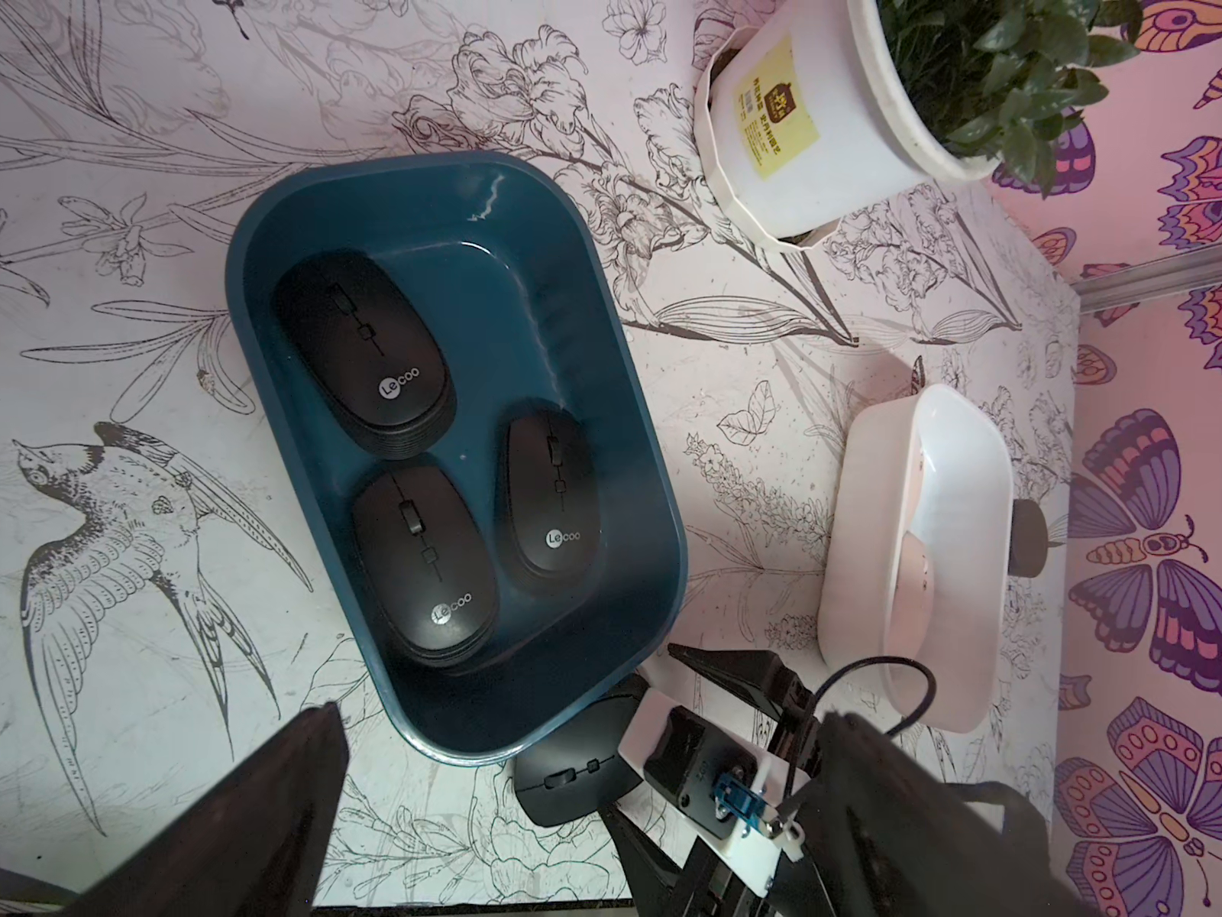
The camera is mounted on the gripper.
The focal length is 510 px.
Which direction, right or left, gets the dark blue storage box located at (468, 224) over to the yellow label?
a: right b: left
Answer: a
Does the dark blue storage box located at (468, 224) stay within the width that fits between gripper fingers opened to 4.2 inches?
a: Yes b: No
Answer: b
